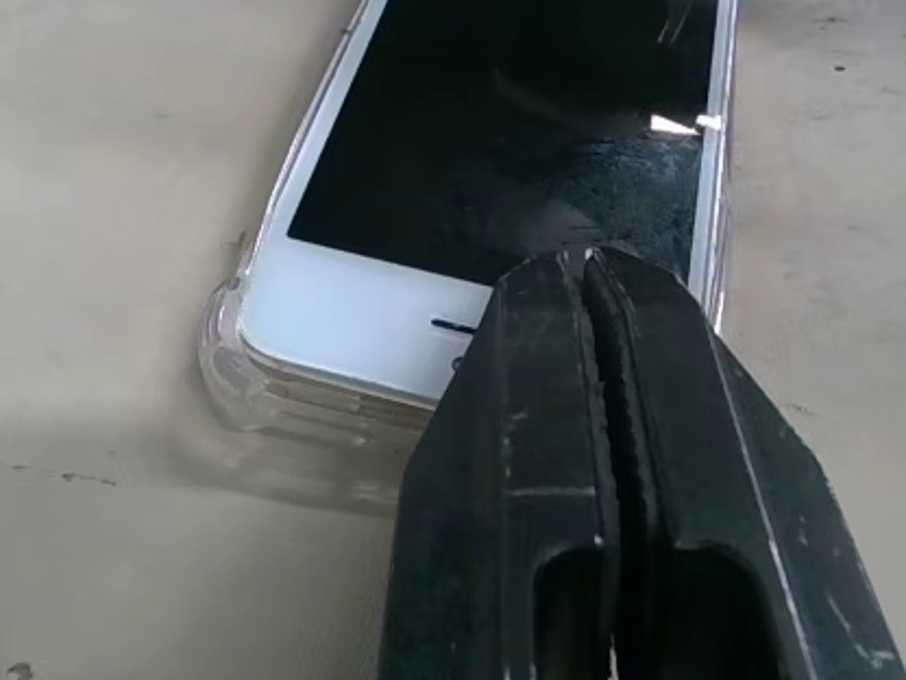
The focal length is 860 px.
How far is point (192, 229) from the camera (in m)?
0.115
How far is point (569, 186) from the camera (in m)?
0.117
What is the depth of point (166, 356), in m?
0.104
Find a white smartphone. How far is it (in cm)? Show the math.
Location: (525, 94)
Edges: (328, 79), (725, 158)
Size in pixels = √((725 - 328)² + (158 - 79)²) = 405 px
Real size ≈ 5.9 cm
Distance from the camera = focal length · real size / size in pixels = 860 · 5.9 / 405 = 12.5 cm
